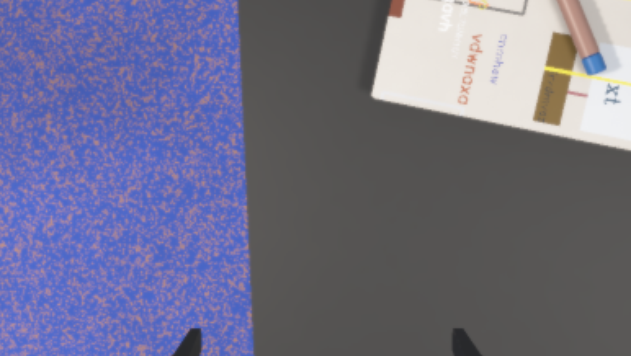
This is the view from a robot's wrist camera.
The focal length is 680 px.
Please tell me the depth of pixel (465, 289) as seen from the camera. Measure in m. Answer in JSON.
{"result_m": 0.401}

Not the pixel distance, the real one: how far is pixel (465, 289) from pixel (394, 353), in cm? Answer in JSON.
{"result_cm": 5.7}

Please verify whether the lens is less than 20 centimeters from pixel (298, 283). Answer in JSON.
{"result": false}

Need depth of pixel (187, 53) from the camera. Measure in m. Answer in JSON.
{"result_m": 0.419}

